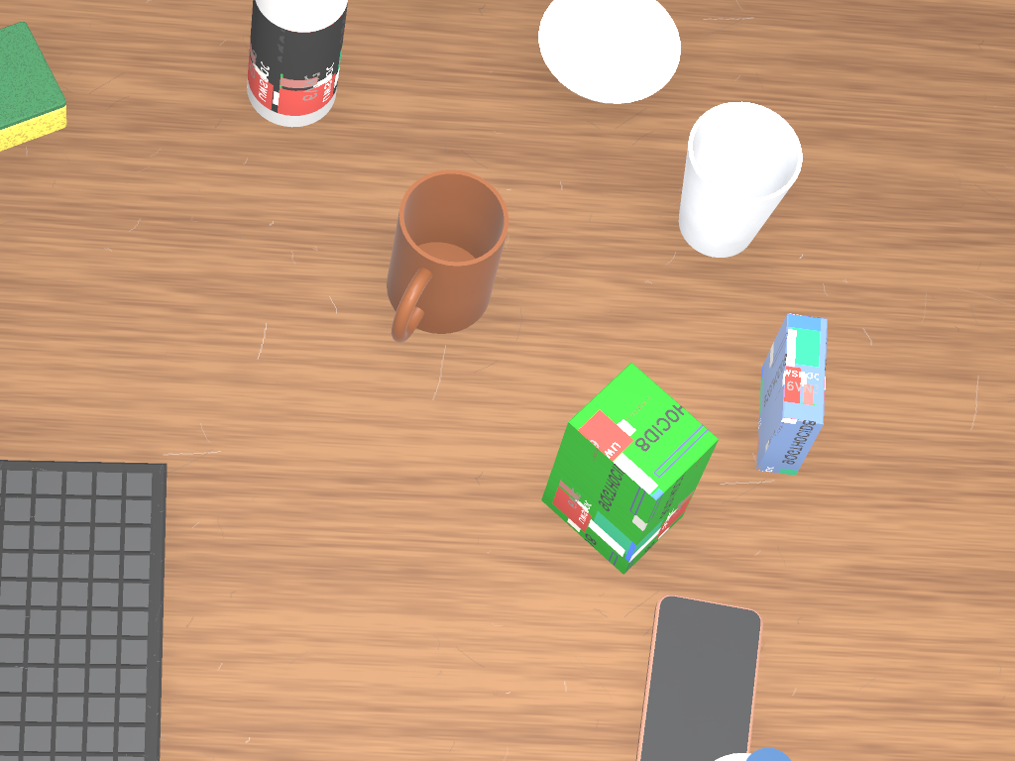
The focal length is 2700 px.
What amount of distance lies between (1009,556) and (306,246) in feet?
1.70

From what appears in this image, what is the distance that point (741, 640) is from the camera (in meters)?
1.75

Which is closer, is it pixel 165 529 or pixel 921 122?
pixel 165 529

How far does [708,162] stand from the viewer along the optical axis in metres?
1.87

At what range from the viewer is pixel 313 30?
1.78m

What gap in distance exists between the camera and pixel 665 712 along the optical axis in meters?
1.72

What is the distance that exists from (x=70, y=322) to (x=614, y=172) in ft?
1.29

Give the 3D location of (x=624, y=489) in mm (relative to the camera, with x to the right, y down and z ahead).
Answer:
(73, 67, 1678)

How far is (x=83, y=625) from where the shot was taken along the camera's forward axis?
1.69 meters

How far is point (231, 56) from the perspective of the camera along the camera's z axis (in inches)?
74.92

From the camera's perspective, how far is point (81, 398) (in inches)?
69.84

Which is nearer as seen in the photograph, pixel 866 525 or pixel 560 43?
pixel 866 525

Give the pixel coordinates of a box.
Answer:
(627,468)

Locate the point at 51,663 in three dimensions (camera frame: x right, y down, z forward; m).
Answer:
(-0.283, 0.175, 1.675)

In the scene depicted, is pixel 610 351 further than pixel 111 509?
Yes

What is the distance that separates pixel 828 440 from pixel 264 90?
1.488 ft

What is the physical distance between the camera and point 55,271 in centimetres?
181.2

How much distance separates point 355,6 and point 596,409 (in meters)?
0.42
